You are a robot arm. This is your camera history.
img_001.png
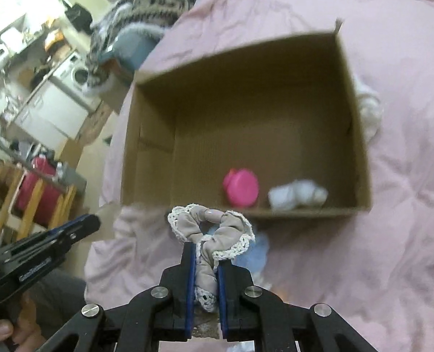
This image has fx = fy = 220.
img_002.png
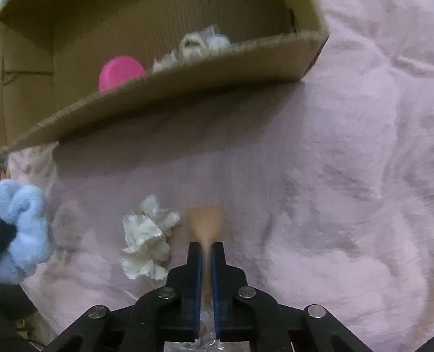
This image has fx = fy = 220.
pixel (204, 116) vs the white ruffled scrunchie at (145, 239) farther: pixel (204, 116)
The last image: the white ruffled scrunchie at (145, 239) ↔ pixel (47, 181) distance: 7in
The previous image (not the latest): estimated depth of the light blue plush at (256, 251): 9in
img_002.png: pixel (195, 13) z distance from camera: 6in
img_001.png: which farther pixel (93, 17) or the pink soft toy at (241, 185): pixel (93, 17)
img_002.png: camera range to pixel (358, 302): 4in
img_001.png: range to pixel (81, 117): 95in
